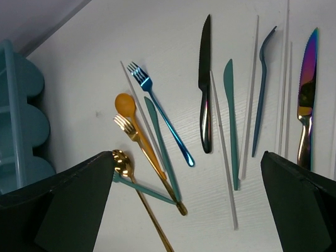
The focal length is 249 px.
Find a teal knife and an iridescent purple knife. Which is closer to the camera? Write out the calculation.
Teal knife: at (232, 117), depth ≈ 35.5 cm
Iridescent purple knife: at (307, 79), depth ≈ 30.7 cm
Depths: 30.7 < 35.5
Closer to the camera: iridescent purple knife
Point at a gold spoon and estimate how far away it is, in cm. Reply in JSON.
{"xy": [154, 221], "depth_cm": 40.7}
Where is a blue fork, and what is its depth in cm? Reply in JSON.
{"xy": [163, 114], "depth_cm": 41.4}
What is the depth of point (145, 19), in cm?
45.7
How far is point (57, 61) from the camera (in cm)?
58.9
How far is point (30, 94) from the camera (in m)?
0.562
